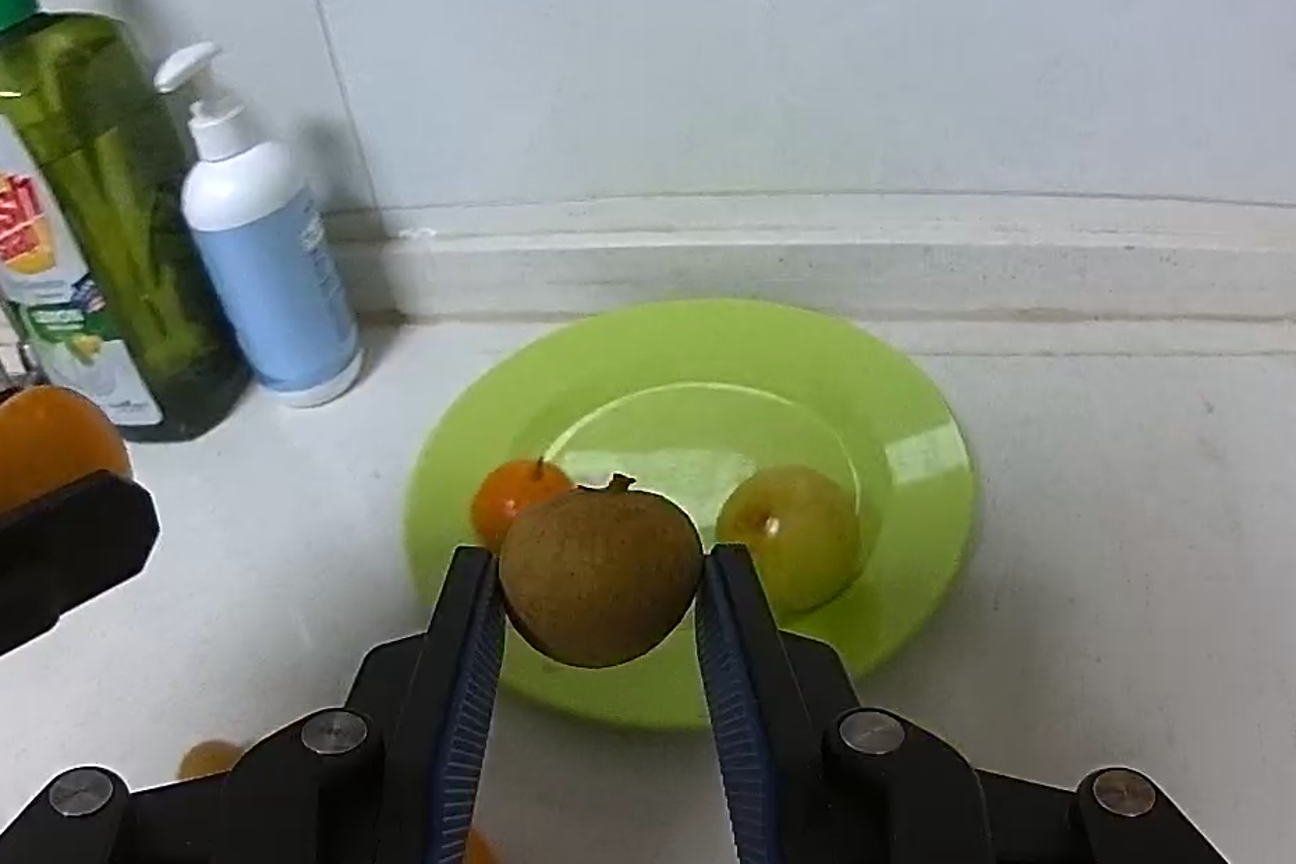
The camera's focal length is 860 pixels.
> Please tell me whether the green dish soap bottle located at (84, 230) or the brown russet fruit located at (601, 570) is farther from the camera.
The green dish soap bottle.
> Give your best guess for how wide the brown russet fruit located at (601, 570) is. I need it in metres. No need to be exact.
Around 0.03 m.
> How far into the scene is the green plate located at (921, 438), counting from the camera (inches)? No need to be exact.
Around 13 in.
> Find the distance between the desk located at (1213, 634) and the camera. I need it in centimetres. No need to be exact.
Around 24 cm.
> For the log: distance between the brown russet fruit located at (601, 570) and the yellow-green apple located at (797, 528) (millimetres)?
Around 167 mm.
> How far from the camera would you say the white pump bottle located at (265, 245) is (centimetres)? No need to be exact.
Around 36 cm.
